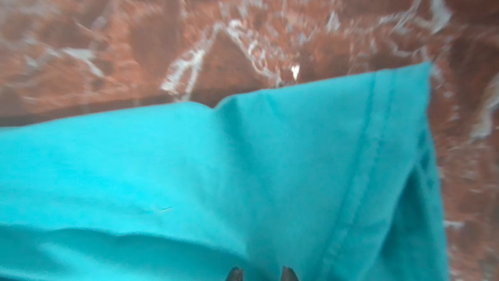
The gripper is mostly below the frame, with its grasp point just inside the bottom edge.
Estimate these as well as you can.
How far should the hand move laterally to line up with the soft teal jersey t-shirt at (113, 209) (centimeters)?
7.6 cm left
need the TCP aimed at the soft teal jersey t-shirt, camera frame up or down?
Up
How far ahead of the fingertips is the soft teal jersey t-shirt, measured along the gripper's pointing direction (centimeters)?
2.8 cm
